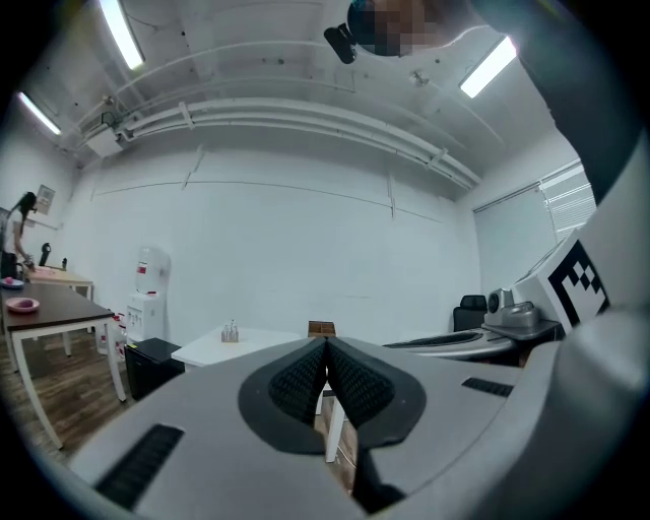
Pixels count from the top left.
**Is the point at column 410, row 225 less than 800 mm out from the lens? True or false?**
false

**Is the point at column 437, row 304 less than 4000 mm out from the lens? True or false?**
true

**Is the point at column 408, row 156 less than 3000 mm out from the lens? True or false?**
true

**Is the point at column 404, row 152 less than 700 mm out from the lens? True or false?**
false

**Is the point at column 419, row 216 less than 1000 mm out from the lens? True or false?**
false

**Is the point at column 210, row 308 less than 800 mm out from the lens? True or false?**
false

